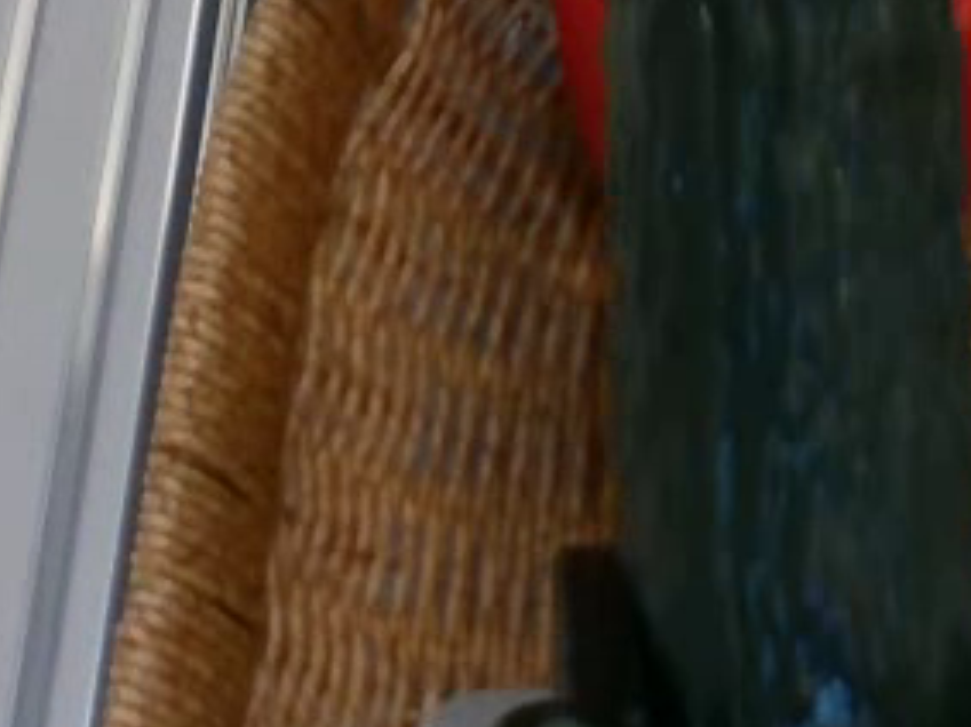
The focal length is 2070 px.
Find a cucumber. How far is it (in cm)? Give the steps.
Location: (804, 440)
Opposite edges: (615, 247), (961, 224)
Apparent size = √((961 - 615)² + (247 - 224)²) = 347 px
Real size ≈ 2.6 cm
Depth = focal length · real size / apparent size = 2070 · 2.6 / 347 = 15.5 cm
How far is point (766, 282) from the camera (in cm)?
15.3
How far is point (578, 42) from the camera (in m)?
0.289
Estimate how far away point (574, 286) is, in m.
0.330
